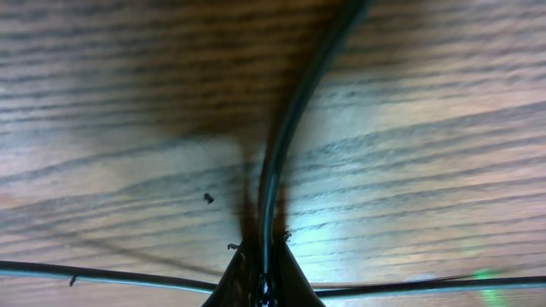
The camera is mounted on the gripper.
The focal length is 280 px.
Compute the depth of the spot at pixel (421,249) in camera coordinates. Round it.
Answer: Maybe 10 cm.
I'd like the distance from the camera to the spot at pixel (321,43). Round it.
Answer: Approximately 5 cm.
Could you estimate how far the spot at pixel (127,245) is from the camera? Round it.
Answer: Depth: 10 cm.
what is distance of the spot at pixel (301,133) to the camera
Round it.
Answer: Somewhere near 6 cm.
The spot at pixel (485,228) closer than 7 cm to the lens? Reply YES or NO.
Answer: NO
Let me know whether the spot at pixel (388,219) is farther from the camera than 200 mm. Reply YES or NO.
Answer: NO
